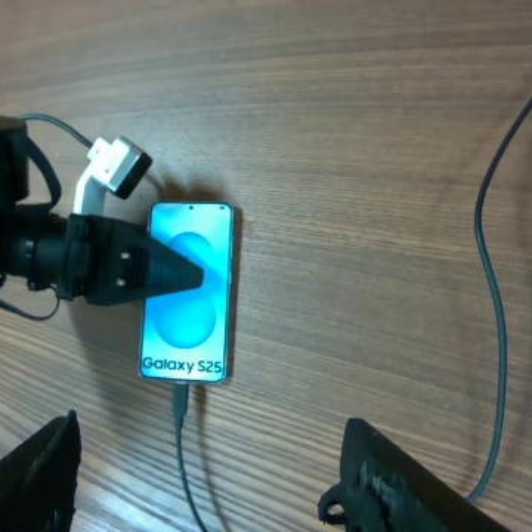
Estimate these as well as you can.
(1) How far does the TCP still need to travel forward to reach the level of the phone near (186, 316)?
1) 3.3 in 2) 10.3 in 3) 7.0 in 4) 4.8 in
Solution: 2)
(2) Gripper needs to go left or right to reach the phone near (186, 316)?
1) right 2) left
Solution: 2)
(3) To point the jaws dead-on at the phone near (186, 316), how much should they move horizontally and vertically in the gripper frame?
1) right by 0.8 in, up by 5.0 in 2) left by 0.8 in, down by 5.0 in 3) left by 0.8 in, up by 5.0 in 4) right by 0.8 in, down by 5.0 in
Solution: 2)
